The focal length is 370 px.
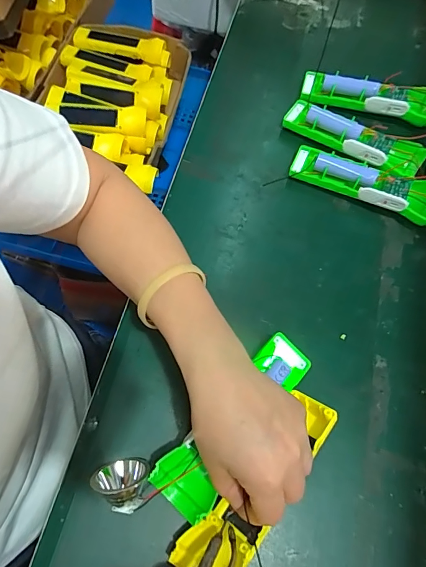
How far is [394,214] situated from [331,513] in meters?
0.309

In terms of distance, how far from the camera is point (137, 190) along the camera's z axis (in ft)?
1.037

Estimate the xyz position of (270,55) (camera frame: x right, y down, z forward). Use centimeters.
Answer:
(7.8, -31.9, 53.9)

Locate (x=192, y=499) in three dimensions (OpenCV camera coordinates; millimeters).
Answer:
(-17, 170, 288)

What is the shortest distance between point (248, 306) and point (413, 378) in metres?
0.165

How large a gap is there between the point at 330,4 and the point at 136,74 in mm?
328

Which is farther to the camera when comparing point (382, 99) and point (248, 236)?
point (382, 99)

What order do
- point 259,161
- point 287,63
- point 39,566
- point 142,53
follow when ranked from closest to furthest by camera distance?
point 39,566 < point 259,161 < point 287,63 < point 142,53

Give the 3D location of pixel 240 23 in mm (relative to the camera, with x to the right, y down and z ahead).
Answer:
(37, -377, 556)

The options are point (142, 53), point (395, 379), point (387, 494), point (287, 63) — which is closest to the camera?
point (387, 494)

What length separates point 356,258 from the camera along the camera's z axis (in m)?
0.405

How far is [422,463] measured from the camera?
0.327m

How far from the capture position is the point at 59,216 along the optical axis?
0.276 m

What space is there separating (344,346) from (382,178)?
0.187 metres

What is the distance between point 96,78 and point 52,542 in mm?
651

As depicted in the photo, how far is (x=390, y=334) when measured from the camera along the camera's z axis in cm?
37.5

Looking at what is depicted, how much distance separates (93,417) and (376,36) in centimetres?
64.7

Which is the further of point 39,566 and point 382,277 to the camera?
point 382,277

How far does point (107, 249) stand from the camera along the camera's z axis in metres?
0.293

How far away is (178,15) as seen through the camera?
3.038 feet

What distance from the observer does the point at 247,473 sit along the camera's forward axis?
232 millimetres

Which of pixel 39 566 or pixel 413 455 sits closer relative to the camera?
pixel 39 566

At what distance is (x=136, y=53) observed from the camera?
671 millimetres
